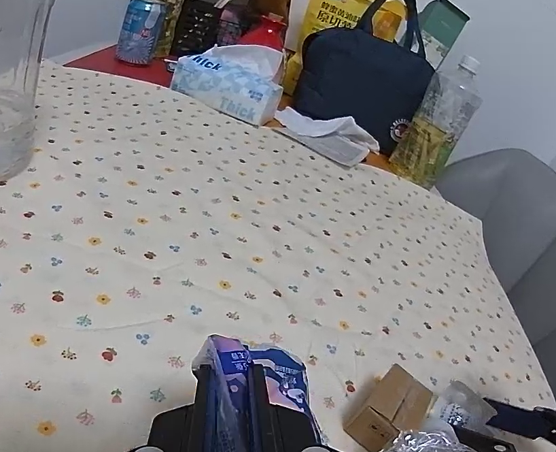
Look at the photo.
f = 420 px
What's the straight distance from pixel (344, 414) over to pixel (190, 43), in inches?
Answer: 30
Taking depth into account, what's the distance between pixel (88, 67) and pixel (265, 245), in inches?
Answer: 18
quick check: pixel (344, 414) or pixel (253, 254) closer to cam?
Answer: pixel (344, 414)
Could you estimate how far pixel (265, 245) is from the camera, in inches?
Answer: 13
between pixel (190, 43) and pixel (295, 239) which is further from camera
Answer: pixel (190, 43)
